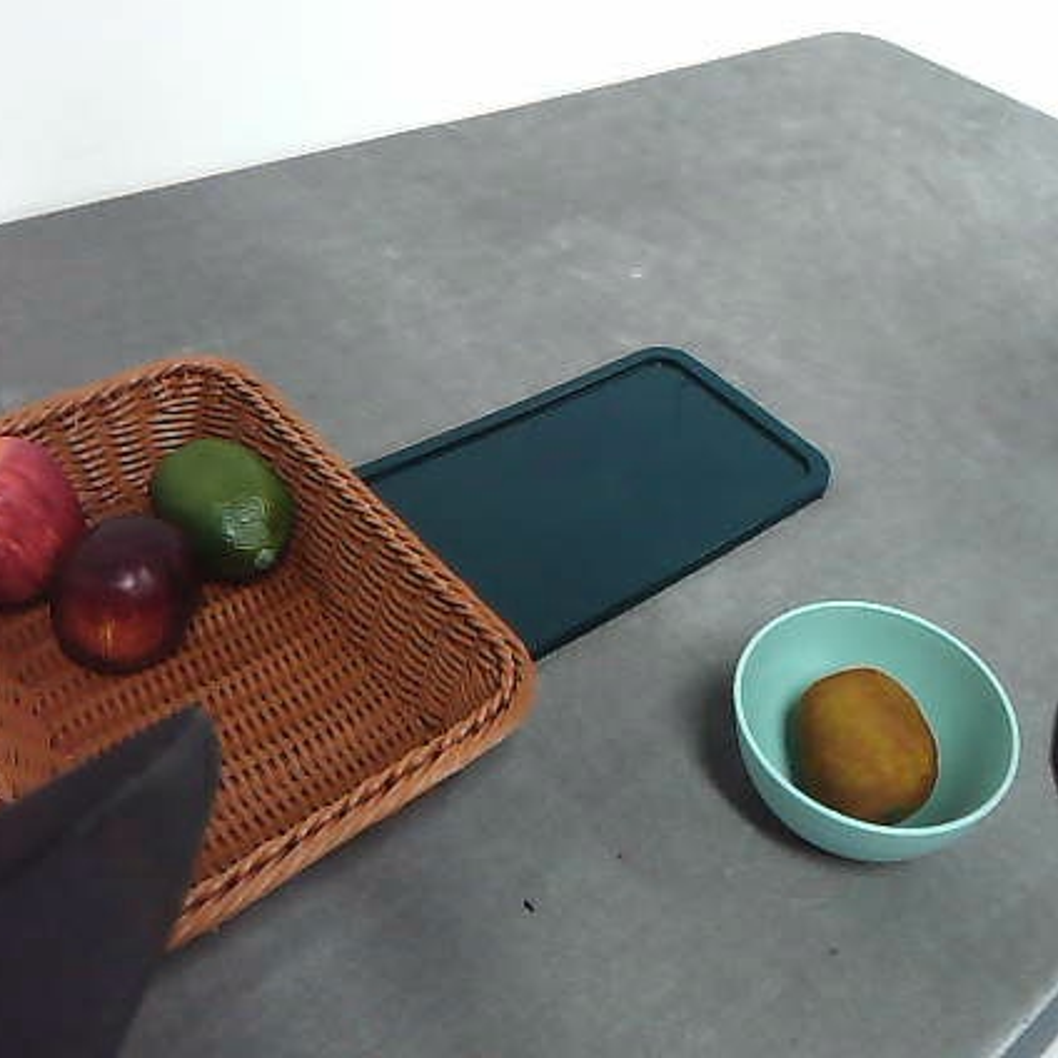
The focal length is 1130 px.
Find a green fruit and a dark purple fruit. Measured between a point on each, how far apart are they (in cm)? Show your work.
Green fruit: pixel (223, 502), depth ≈ 52.3 cm
Dark purple fruit: pixel (123, 590), depth ≈ 47.7 cm
Gap in the image plane ≈ 4.3 cm
Depth gap = 52.3 - 47.7 = 4.6 cm
Distance = √(gap in the image plane² + depth gap²) = √(4.3² + 4.6²) = 6.3 cm
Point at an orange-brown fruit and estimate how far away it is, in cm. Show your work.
Position in the image: (867, 747)
Opposite edges: (864, 669), (864, 819)
Span in the image = 819 - 669 = 150 px
Actual span ≈ 6.6 cm
Depth = focal length · actual span / span in the image = 1130 · 6.6 / 150 = 49.7 cm
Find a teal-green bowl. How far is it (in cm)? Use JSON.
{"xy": [762, 742], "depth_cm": 50.7}
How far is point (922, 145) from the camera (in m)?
1.062
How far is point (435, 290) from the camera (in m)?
0.789
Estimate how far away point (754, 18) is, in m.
1.185
